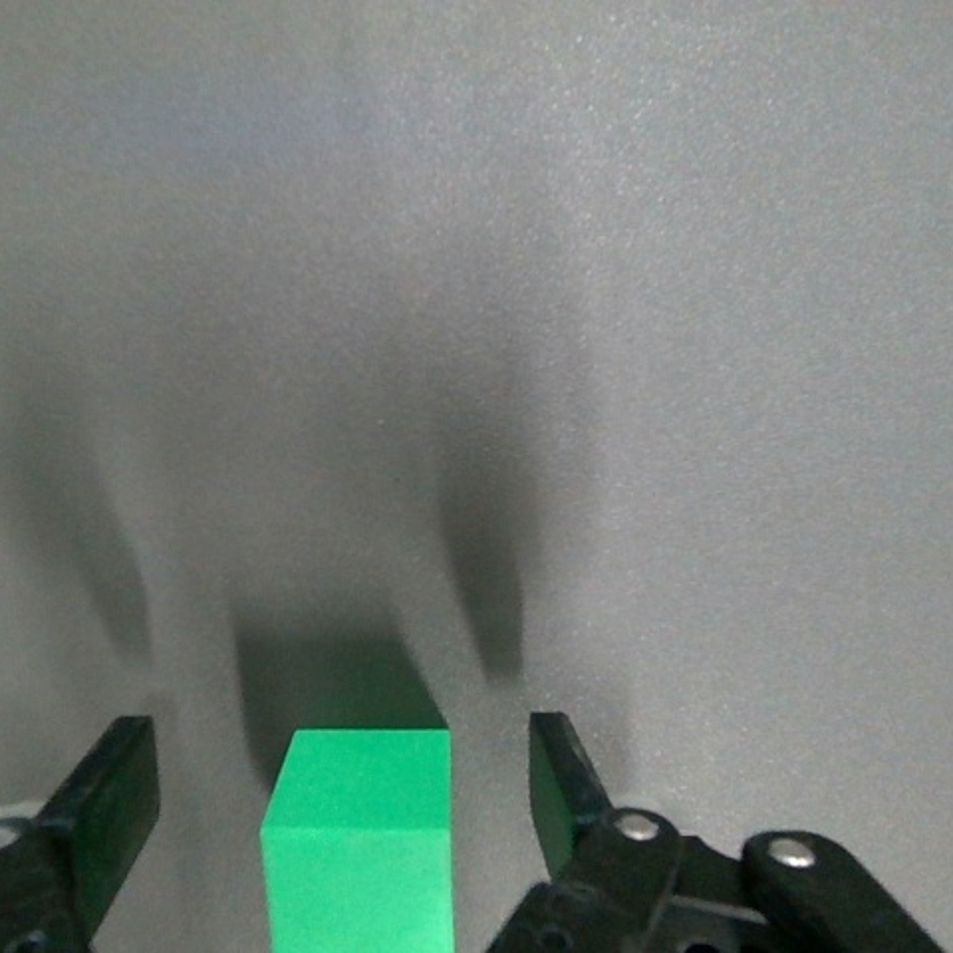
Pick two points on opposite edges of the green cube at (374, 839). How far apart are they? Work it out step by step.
Physical size: about 3.4 cm
Opposite edges: (261, 839), (451, 839)
Apparent size = 451 - 261 = 190 px
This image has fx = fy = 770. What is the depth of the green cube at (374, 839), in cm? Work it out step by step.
Distance from the camera = focal length * physical size / apparent size = 770 * 3.4 / 190 = 13.8 cm
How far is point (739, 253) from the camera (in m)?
0.144
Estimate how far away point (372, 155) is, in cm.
14.4
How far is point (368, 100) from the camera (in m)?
0.142
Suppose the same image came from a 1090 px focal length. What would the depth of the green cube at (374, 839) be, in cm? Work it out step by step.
Distance from the camera = focal length * physical size / apparent size = 1090 * 3.4 / 190 = 19.5 cm
